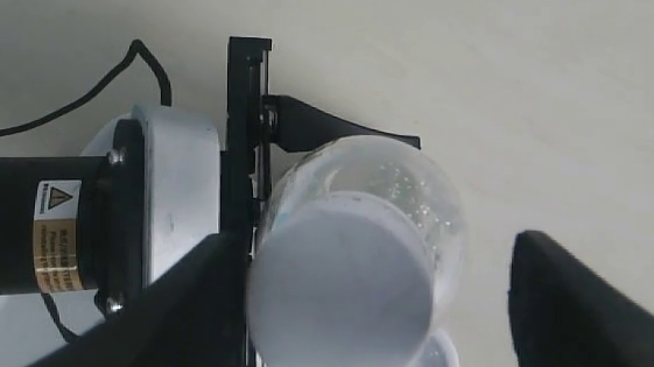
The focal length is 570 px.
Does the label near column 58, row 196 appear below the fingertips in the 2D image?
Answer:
no
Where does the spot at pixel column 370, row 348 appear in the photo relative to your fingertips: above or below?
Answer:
below
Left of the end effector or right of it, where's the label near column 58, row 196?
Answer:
left
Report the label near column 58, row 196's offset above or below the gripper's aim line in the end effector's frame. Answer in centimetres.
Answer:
down by 3.0 centimetres
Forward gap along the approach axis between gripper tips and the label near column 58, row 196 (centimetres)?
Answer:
9.3 centimetres
